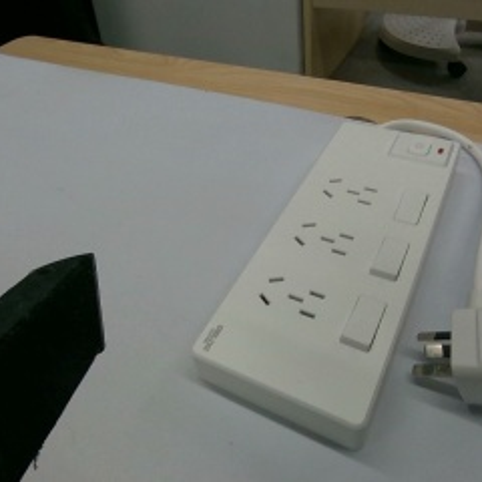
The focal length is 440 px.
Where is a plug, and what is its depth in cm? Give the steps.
Position in the image: (464, 362)
Edges: (457, 310), (457, 392)
Size in pixels = 392 - 310 = 82 px
Physical size ≈ 3.6 cm
Distance from the camera = focal length × physical size / size in pixels = 440 × 3.6 / 82 = 19.3 cm
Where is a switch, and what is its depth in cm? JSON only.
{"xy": [368, 312], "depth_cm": 21.1}
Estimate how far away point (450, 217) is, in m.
0.284
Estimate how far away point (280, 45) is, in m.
1.503
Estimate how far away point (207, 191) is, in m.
0.325
